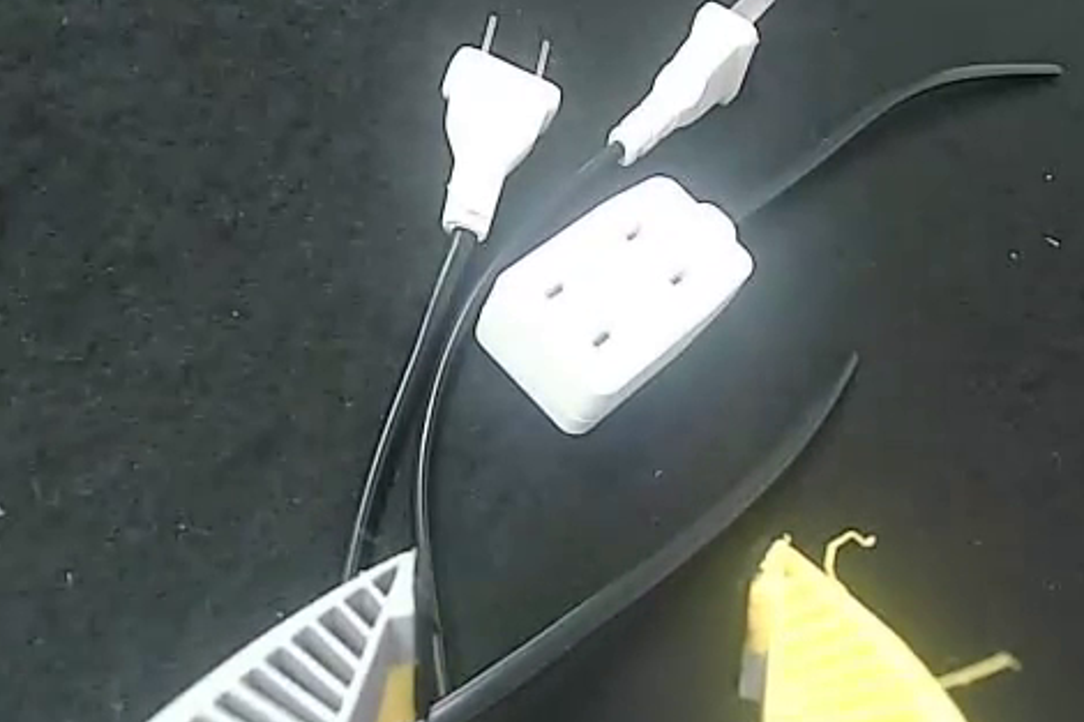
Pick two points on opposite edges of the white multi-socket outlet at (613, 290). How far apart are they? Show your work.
Actual size ≈ 3.0 cm
Edge pixels: (562, 231), (671, 359)
Apparent size = √((671 - 562)² + (359 - 231)²) = 168 px
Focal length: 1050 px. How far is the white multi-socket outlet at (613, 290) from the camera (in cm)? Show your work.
Depth = focal length × actual size / apparent size = 1050 × 3.0 / 168 = 18.8 cm
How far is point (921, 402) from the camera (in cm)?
21.7
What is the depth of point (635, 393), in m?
0.202
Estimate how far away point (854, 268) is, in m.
0.228
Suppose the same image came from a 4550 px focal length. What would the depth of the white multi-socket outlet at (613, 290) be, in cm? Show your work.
Depth = focal length × actual size / apparent size = 4550 × 3.0 / 168 = 81.2 cm
